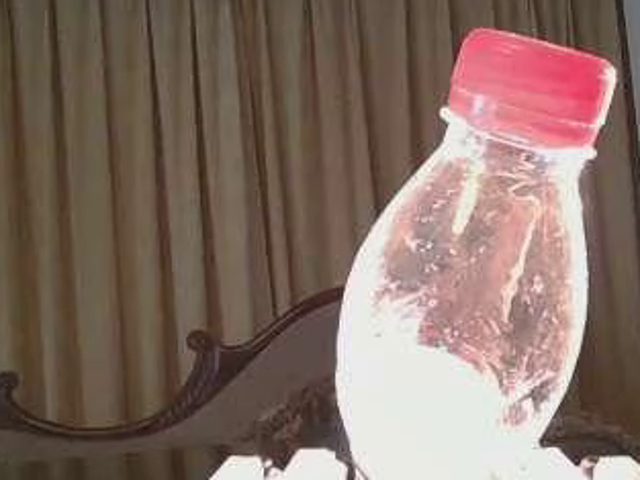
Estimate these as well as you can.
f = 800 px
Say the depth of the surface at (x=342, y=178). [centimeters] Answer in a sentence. Along the camera's viewing axis, the surface at (x=342, y=178) is 301.4 centimeters out.
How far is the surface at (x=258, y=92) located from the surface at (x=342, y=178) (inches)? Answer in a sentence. A straight line from the surface at (x=258, y=92) to the surface at (x=342, y=178) would be 17.5 inches long.
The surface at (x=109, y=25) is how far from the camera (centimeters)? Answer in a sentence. The camera sees the surface at (x=109, y=25) at a depth of 298.4 centimeters.
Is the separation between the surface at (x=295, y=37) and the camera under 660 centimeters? Yes.
